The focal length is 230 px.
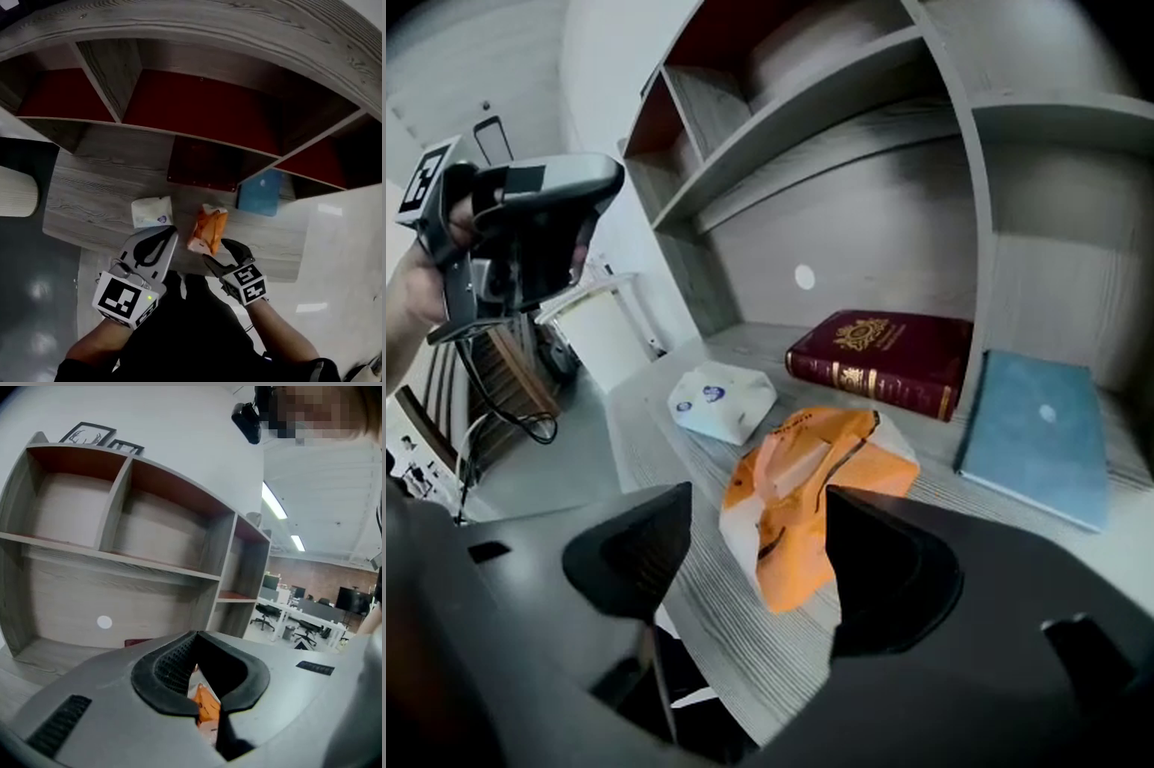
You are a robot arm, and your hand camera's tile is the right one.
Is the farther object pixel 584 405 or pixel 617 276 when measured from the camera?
pixel 584 405

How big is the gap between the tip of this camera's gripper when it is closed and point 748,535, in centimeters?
9.7

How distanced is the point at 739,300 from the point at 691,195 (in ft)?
1.04

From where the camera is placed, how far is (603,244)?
1.04 m

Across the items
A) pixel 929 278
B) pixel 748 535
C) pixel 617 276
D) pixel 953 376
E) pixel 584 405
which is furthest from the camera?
pixel 584 405

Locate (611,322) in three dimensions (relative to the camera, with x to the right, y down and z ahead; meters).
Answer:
(-0.727, -0.288, 0.882)

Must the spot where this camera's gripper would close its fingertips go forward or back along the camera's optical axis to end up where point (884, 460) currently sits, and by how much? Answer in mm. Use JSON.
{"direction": "forward", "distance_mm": 50}

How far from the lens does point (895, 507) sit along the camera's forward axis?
71mm

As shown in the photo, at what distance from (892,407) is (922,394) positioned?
0.139 ft

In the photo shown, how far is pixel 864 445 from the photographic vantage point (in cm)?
15.6

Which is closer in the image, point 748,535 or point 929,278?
point 748,535

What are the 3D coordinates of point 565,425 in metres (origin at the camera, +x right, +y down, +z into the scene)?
(-2.220, 0.464, 1.899)

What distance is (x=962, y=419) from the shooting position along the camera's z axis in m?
0.20

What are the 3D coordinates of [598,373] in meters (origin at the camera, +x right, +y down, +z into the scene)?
(-0.816, -0.052, 0.907)

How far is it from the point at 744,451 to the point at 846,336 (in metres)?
0.21

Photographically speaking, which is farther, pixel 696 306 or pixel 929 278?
pixel 696 306

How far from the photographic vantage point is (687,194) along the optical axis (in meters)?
0.32

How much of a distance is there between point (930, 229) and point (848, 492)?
1.061ft

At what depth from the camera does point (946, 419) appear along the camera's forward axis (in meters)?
0.20

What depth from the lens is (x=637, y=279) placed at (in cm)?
128.2

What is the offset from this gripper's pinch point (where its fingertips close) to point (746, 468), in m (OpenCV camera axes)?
(-0.003, 0.015, 0.063)

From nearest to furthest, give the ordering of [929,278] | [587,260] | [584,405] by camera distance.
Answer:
[929,278] → [587,260] → [584,405]

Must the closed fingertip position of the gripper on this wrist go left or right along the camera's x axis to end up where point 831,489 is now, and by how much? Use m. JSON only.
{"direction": "right", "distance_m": 0.044}

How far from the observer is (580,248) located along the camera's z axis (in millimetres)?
123

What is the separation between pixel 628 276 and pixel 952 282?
1.36m

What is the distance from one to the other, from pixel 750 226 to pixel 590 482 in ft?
5.58

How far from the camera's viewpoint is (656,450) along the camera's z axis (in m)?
0.30
